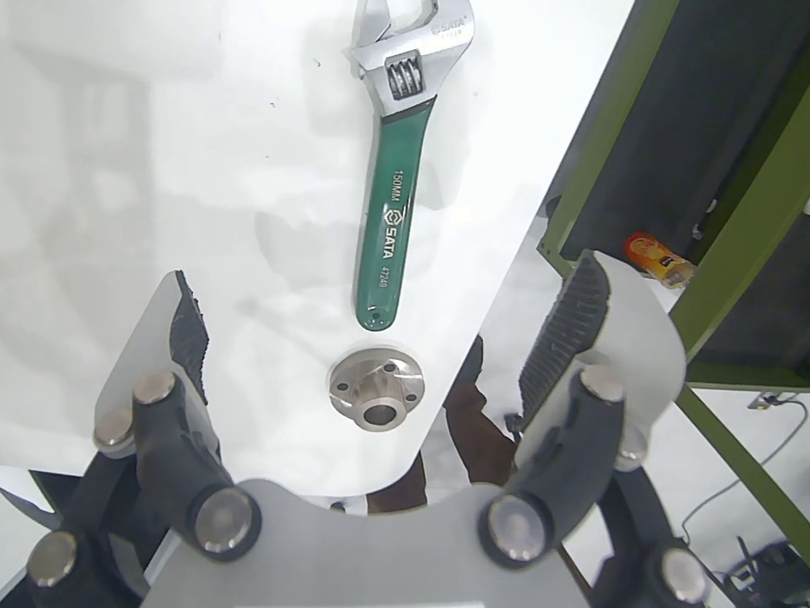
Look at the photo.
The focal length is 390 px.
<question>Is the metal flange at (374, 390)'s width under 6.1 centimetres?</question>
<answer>Yes</answer>
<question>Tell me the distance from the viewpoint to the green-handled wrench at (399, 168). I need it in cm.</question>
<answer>15.3 centimetres</answer>
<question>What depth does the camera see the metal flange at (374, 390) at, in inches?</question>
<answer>8.1 inches</answer>
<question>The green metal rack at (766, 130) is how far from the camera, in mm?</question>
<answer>684 millimetres</answer>
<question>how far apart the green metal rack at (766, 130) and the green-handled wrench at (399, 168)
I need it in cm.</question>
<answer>93.1 centimetres</answer>
